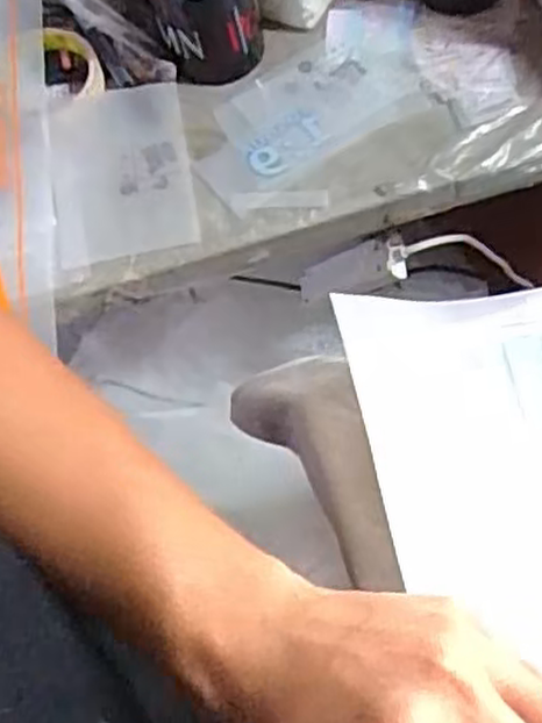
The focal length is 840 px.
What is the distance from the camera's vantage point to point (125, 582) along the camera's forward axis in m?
0.312

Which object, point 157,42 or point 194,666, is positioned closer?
point 194,666

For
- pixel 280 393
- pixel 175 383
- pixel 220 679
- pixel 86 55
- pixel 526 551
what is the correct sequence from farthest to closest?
pixel 175 383
pixel 86 55
pixel 280 393
pixel 526 551
pixel 220 679

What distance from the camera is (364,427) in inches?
17.28

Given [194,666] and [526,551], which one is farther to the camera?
[526,551]

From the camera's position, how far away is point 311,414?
47.0 centimetres

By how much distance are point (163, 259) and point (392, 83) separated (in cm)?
24.0

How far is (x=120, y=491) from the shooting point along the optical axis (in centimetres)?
32.3

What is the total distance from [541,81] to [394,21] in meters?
0.138

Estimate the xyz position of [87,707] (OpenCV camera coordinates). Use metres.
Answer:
(-0.059, 0.115, 0.297)

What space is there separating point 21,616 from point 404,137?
0.494 metres

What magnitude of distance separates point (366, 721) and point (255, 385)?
0.890ft

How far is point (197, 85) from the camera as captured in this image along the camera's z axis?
72.2cm

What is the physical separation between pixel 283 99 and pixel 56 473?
18.85 inches

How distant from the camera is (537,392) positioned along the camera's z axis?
1.400 feet

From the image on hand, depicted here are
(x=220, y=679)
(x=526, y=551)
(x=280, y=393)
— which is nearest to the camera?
(x=220, y=679)

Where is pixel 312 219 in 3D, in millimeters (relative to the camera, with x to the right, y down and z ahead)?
(34, -112, 655)

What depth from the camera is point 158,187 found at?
681 mm

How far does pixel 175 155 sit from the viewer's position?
2.258 feet

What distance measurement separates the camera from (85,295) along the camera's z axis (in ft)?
2.172

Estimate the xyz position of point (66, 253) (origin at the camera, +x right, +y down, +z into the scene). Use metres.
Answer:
(-0.153, -0.084, 0.669)

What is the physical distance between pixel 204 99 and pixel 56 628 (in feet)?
1.719

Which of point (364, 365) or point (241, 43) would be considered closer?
point (364, 365)
